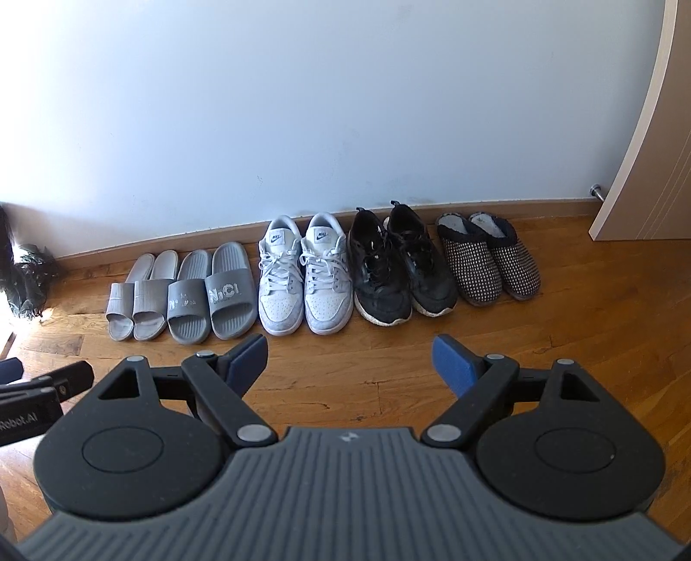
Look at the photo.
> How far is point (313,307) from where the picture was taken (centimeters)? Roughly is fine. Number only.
63
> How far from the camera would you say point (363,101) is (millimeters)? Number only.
509
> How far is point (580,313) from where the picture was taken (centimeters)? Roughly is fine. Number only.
65
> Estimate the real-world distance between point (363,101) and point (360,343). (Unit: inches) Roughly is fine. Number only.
18
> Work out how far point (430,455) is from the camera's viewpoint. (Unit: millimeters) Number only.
54
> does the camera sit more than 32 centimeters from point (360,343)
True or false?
True.
